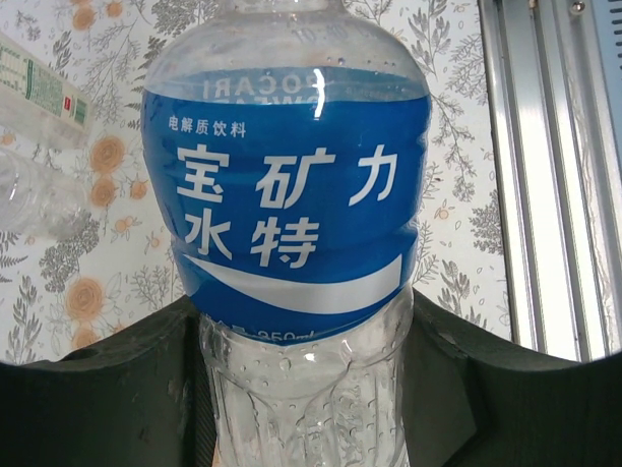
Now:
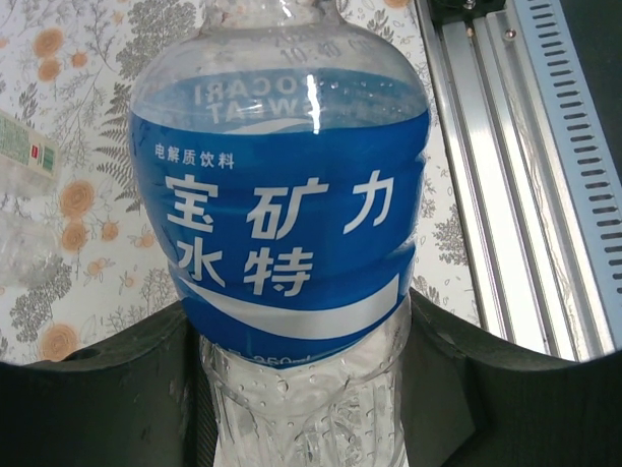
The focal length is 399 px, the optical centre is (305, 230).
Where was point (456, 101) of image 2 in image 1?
[509, 79]
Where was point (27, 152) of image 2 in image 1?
[60, 103]
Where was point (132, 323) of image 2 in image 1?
[156, 283]
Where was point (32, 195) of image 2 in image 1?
[63, 148]
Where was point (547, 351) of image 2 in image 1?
[576, 350]
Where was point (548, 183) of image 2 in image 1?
[600, 175]
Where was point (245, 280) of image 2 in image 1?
moved
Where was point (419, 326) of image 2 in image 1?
on the gripper
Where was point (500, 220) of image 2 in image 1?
[542, 210]
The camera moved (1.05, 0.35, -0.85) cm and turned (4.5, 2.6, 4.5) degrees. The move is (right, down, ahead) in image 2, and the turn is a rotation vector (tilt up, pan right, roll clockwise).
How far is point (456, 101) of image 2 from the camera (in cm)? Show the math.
Same point in image 1: (509, 79)
Lens distortion: small
Corrected for the turn = (509, 79) rotated by (-4.5, -2.6, -4.5) degrees = (471, 103)
Parallax in x = 471 − 456 = 15 px
Pixels from centre = 471 − 305 = 166 px
Depth = (focal length × move right − pixels from centre × move ahead) / parallax = (399 × 1.05 − 166 × (-0.85)) / 15 = (418.95 − (-141.1)) / 15 = 560.05 / 15 = 37.3 cm
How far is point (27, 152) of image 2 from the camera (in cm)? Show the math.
Same point in image 1: (60, 103)
Lens distortion: small
Corrected for the turn = (60, 103) rotated by (-4.5, -2.6, -4.5) degrees = (31, 154)
Parallax in x = 31 − 27 = 4 px, too small to triangulate
Depth ≈ 38.0 cm
